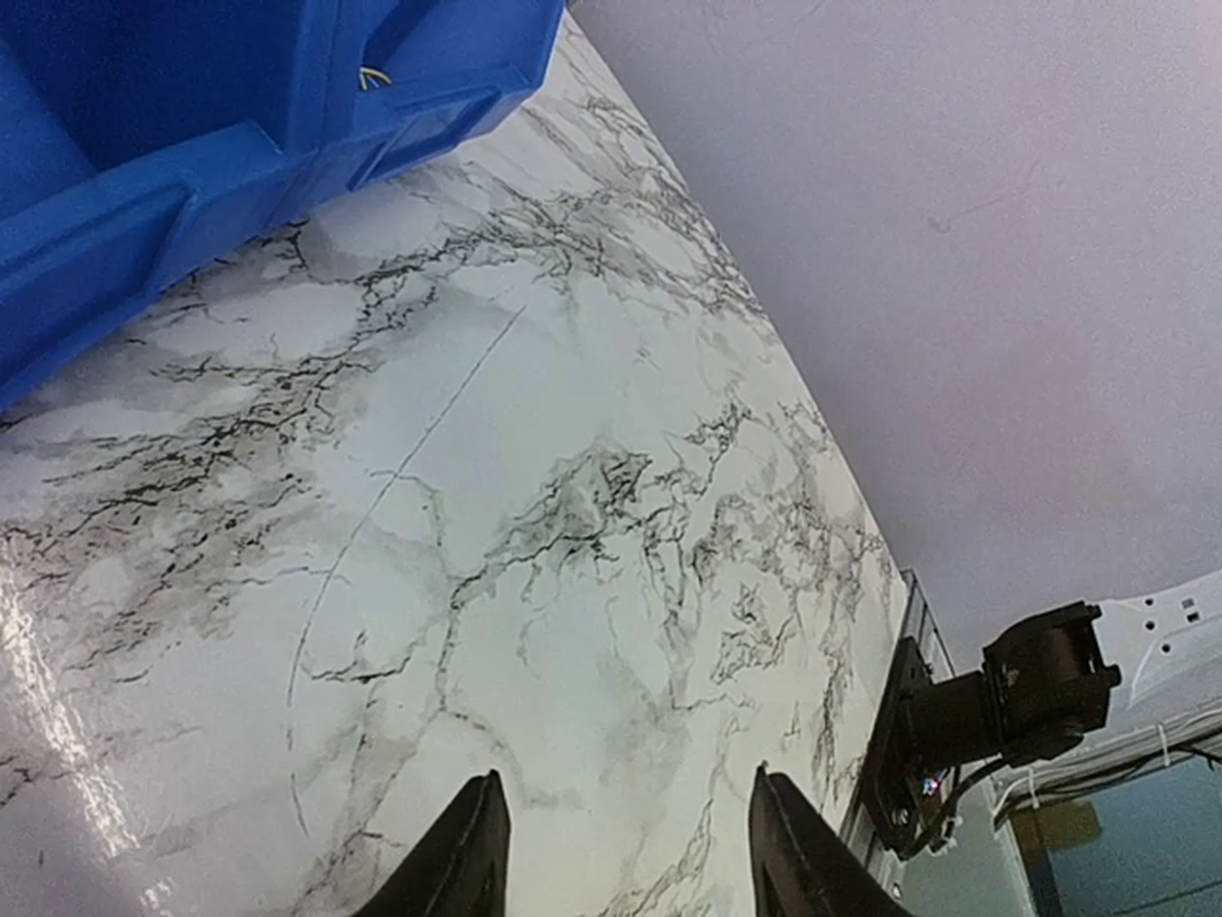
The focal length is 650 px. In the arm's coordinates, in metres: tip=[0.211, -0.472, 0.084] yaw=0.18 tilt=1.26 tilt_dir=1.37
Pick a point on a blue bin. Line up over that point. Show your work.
Blue bin: pixel (172, 128)
Spot straight below the gripper: (397, 821)
Error right in the image ~ -0.120 m
Error up in the image ~ 0.120 m
Image right, in the arm's axes = (cos(yaw), sin(yaw)) = (cos(0.18), sin(0.18)) = (0.984, 0.179)
Image up, in the arm's axes = (-sin(yaw), cos(yaw)) = (-0.179, 0.984)
Move = error right * image right + error up * image up = -0.120 * (0.984, 0.179) + 0.120 * (-0.179, 0.984) = (-0.140, 0.097) m
New position = tip + move = (0.211, -0.472) + (-0.140, 0.097) = (0.071, -0.375) m
Distance to move = sqrt((-0.140)**2 + 0.097**2) = 0.170 m
Lined up already (within 0.02 m)? 0.170 >= 0.02, so no
